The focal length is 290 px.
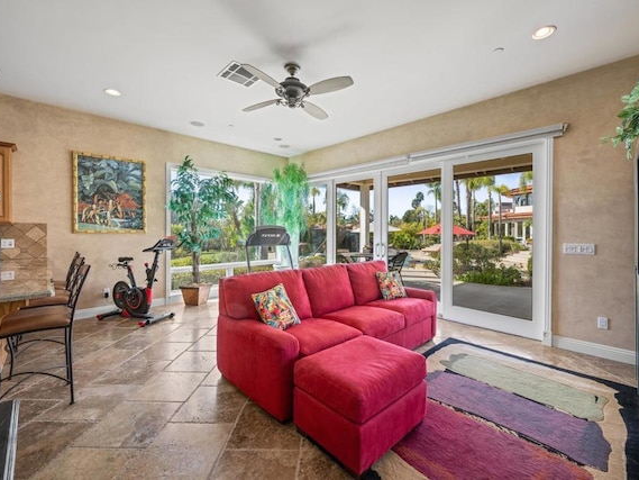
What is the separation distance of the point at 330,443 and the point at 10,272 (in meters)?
3.04

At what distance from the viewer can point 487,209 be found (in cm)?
404

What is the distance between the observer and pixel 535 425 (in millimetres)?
2029

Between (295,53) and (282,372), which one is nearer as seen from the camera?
(282,372)

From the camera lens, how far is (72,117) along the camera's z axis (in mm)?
4439

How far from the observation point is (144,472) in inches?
66.0

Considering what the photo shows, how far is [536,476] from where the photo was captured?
1.61m

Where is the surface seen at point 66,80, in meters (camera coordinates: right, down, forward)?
(-3.02, -1.91, 3.55)

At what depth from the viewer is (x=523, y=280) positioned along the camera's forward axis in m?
3.77

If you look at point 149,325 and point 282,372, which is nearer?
point 282,372

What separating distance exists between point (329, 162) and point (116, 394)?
5106 mm

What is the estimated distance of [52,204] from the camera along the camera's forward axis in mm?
4318

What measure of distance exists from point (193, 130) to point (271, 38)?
314cm

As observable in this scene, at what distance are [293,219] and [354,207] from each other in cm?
141

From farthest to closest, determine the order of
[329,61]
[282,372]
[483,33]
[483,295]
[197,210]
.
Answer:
1. [197,210]
2. [483,295]
3. [329,61]
4. [483,33]
5. [282,372]

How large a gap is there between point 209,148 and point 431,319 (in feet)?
16.8

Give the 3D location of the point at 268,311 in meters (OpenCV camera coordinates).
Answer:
(-0.42, 0.61, 2.47)

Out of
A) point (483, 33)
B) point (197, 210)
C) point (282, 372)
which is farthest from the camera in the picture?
point (197, 210)

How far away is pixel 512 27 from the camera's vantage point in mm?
2518

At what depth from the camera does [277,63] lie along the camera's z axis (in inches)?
125

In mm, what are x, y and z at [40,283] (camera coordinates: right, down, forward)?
(-1842, 291, 1968)

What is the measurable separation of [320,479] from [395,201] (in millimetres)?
4257

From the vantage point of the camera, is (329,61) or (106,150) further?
(106,150)
